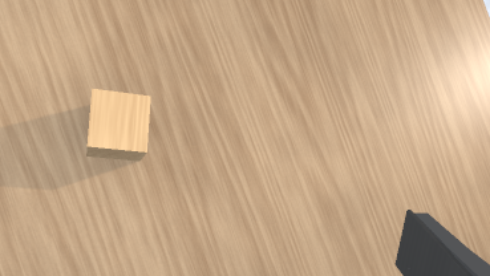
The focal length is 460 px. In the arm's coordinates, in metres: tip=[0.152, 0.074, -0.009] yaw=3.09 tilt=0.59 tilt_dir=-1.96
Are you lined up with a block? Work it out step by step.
Block: pixel (118, 125)
Going straight down, the gripper lands at: (140, 240)
Offset right in the picture ≈ -0.009 m
Offset up in the picture ≈ 0.037 m
Picture right, in the arm's axes = (cos(yaw), sin(yaw)) = (cos(3.09), sin(3.09)) = (-0.999, 0.052)
Picture up, in the arm's axes = (-sin(yaw), cos(yaw)) = (-0.052, -0.999)
Move = offset right × picture right + offset up × picture up = -0.009 × (-0.999, 0.052) + 0.037 × (-0.052, -0.999) = (0.007, -0.037) m
Target = tip + move = (0.152, 0.074) + (0.007, -0.037) = (0.159, 0.037) m
Length of the move = √(0.007² + (-0.037)²) = 0.038 m
Lined up (within 0.02 m)? 0.038 ≥ 0.02, so no
